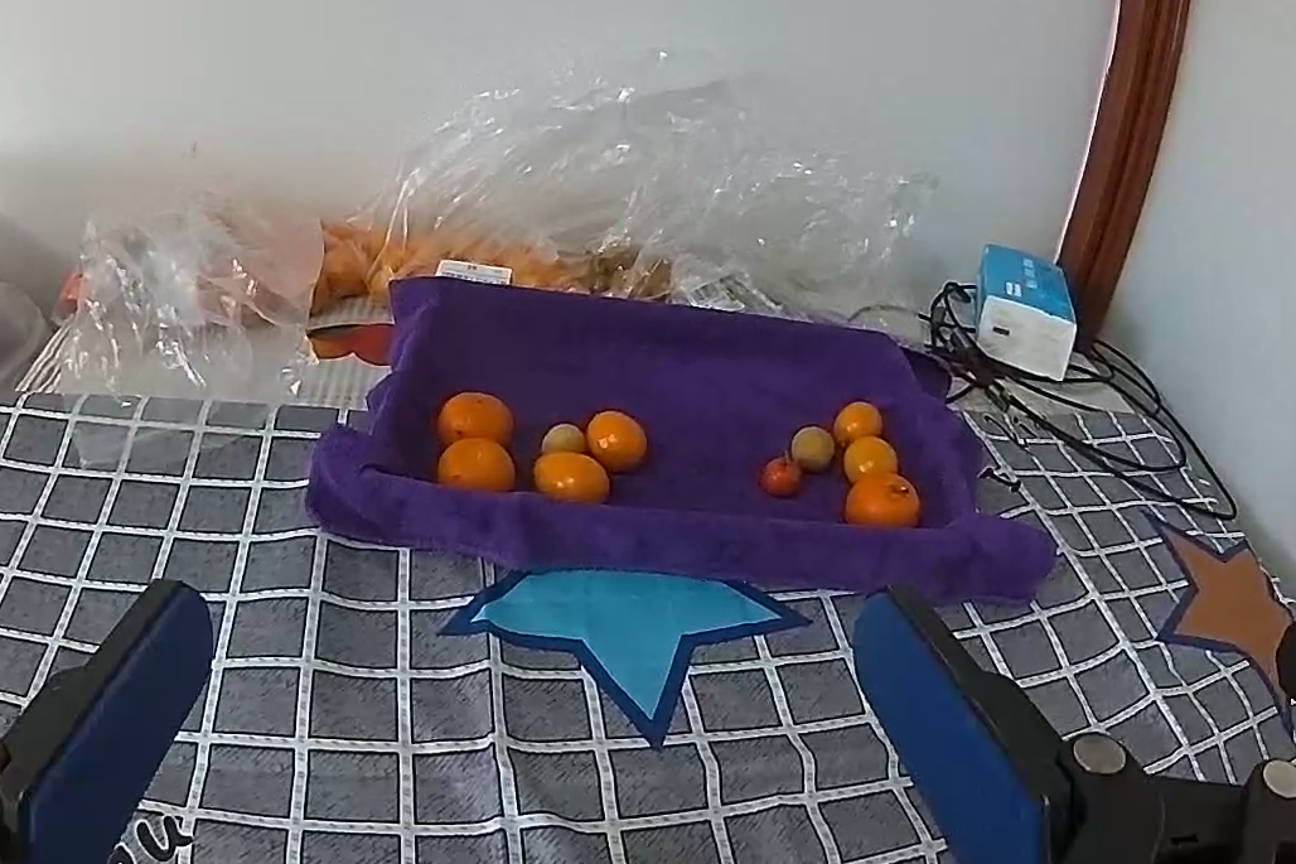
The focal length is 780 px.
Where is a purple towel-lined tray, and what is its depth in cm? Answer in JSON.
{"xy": [717, 386], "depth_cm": 51.2}
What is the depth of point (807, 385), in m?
0.52
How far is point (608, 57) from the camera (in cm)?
58.4
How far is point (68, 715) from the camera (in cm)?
6.9
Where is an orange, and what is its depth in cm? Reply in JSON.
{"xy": [472, 461], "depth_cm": 39.1}
